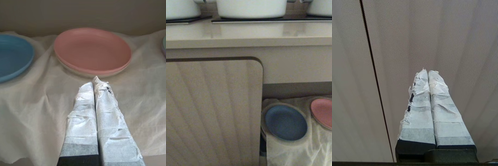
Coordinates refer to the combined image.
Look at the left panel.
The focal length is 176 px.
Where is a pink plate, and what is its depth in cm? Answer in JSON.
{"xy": [93, 49], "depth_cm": 46.3}
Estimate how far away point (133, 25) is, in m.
0.596
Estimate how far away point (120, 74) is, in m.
0.398
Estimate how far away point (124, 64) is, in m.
0.393
